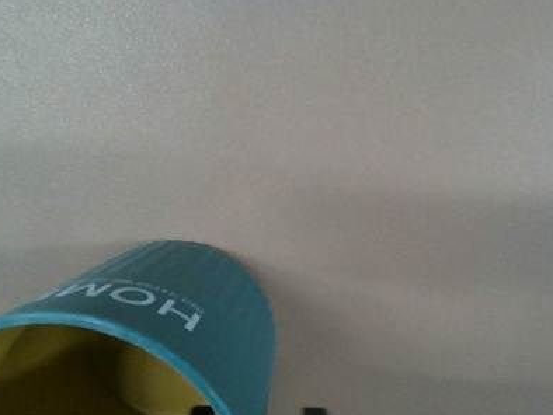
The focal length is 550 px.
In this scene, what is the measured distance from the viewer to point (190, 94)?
198mm

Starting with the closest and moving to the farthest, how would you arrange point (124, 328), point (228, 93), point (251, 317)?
point (124, 328) < point (251, 317) < point (228, 93)

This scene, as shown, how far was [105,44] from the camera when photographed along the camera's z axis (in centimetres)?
19.8

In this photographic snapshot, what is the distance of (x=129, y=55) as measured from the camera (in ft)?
0.651

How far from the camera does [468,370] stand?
20.3 centimetres

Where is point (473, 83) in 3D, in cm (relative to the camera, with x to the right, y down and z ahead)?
(6.9, -4.3, 18.9)

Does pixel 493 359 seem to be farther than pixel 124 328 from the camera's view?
Yes

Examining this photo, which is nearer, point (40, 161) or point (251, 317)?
point (251, 317)

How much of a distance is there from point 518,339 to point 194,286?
12.9cm

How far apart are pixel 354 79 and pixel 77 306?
12.3cm

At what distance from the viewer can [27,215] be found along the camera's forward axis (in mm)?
210

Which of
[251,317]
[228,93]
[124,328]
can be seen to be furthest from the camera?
[228,93]

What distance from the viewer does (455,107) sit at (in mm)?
191

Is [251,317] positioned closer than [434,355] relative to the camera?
Yes

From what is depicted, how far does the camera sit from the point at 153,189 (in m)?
0.204

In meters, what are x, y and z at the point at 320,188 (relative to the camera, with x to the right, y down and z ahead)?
(0.016, -0.007, 0.199)

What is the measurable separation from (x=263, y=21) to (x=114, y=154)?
0.072 meters

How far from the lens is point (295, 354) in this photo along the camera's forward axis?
0.208 meters

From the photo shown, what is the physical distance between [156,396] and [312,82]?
135mm

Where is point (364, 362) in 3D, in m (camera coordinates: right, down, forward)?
(0.034, 0.060, 0.206)

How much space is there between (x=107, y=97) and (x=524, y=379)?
0.189 m

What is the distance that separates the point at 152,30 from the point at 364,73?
0.076 metres

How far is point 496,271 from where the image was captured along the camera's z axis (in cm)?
19.7
